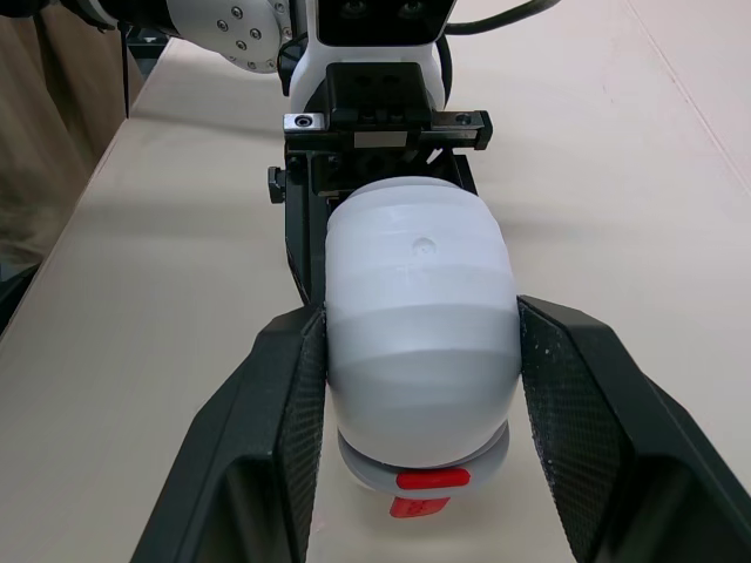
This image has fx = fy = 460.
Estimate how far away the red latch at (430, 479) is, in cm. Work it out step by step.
True size ≈ 1.5 cm
Edge pixels: (397, 482), (469, 476)
Apparent size = √((469 − 397)² + (482 − 476)²) = 72 px
Distance = focal length × true size / apparent size = 460 × 1.5 / 72 = 9.6 cm
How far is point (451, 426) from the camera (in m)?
0.087
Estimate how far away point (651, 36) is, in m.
0.438
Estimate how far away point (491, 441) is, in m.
0.100
